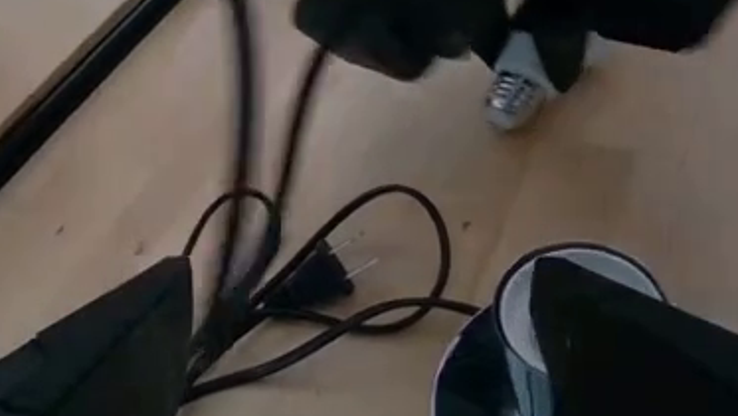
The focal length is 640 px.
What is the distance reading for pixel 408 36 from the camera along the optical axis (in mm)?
206

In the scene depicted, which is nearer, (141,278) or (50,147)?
(141,278)

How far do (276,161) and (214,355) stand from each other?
0.405ft

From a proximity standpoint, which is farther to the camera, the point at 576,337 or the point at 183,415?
the point at 183,415

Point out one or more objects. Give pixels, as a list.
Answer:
- socket (549,393)

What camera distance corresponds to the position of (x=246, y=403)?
26.1 centimetres

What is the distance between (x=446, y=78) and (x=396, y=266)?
13.0 cm

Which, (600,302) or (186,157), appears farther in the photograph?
(186,157)

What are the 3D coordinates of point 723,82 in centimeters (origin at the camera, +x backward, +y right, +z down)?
(-30.7, 16.1, -5.8)

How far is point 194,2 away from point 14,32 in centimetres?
22.2

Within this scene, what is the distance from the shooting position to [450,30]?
214mm

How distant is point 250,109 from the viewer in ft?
1.318

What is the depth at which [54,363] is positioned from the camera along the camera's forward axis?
0.067 m

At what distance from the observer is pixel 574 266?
4.06 inches

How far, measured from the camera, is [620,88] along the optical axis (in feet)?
1.056

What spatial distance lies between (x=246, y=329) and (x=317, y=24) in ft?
0.466

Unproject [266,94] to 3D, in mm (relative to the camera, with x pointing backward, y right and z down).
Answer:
(-409, -67, -74)

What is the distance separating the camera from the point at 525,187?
297 millimetres
